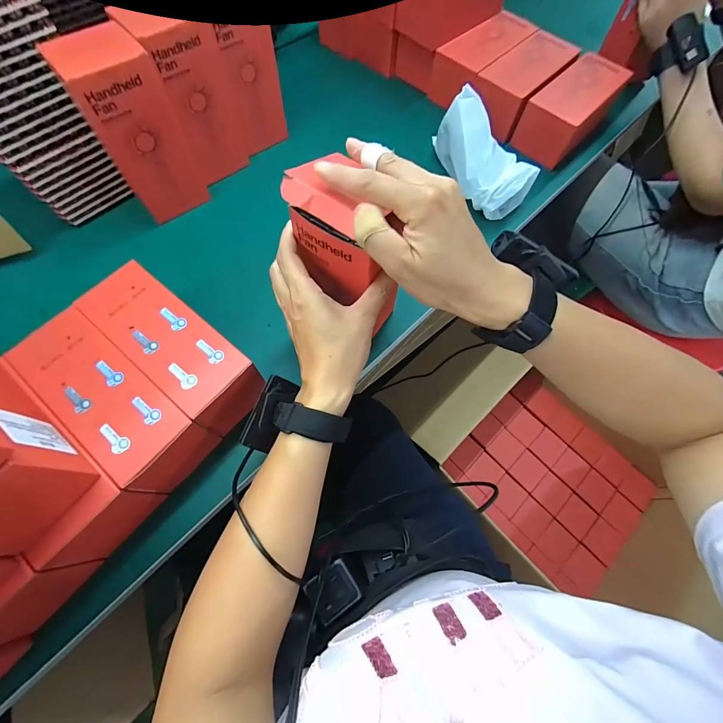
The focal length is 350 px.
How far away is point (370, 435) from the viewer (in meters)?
0.63

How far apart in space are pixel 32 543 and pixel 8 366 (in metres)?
0.16

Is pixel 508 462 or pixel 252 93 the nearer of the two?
pixel 252 93

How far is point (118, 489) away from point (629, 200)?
0.85 meters

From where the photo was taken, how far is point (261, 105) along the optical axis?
49.3 centimetres

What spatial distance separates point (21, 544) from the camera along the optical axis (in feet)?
0.88

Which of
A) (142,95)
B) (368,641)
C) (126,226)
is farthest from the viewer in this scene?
(126,226)

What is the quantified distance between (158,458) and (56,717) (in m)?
0.61

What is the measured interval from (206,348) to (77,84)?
11.06 inches

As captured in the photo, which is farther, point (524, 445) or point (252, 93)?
point (524, 445)

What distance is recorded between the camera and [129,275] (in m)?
0.36

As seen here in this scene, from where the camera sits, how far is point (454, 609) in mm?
225

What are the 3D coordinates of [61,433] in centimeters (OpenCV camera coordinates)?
(-25.4, 6.1, 29.5)

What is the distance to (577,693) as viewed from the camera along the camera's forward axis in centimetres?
16.9

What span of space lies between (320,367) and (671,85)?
2.329ft

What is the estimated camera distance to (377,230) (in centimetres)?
22.3

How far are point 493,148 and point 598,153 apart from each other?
229 millimetres

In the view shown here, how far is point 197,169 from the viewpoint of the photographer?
47.4 centimetres

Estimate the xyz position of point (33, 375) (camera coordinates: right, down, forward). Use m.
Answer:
(-0.299, 0.013, 0.317)

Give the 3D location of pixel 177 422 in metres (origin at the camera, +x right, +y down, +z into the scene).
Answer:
(-0.164, 0.054, 0.309)

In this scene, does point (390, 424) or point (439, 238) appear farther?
point (390, 424)

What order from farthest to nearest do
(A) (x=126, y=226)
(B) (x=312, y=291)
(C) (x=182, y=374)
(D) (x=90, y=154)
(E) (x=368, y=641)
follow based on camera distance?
(A) (x=126, y=226), (D) (x=90, y=154), (C) (x=182, y=374), (B) (x=312, y=291), (E) (x=368, y=641)

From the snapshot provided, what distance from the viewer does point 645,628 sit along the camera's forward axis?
0.21 meters
